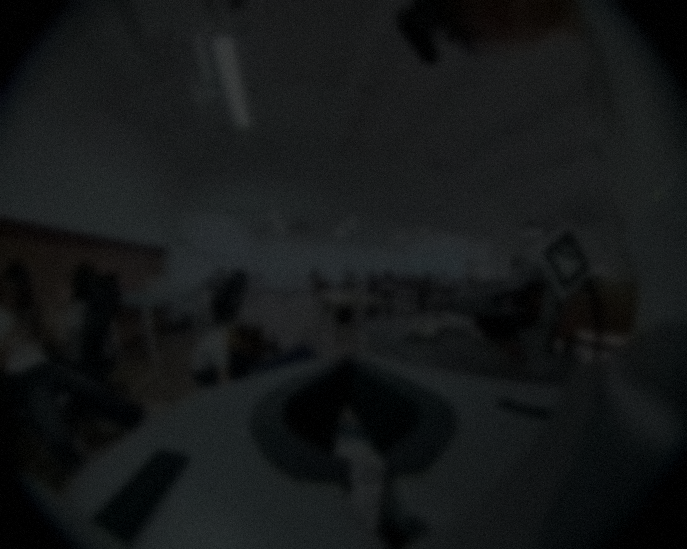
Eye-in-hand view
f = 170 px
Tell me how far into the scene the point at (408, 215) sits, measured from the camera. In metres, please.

3.46

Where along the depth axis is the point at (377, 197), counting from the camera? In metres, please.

3.21

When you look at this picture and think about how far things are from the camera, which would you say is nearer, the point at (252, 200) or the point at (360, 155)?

point at (252, 200)

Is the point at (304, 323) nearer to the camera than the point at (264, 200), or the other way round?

point at (264, 200)

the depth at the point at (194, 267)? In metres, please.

3.06

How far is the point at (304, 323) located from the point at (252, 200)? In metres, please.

2.60

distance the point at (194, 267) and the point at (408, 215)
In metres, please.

4.92

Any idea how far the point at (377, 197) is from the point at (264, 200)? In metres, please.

2.16

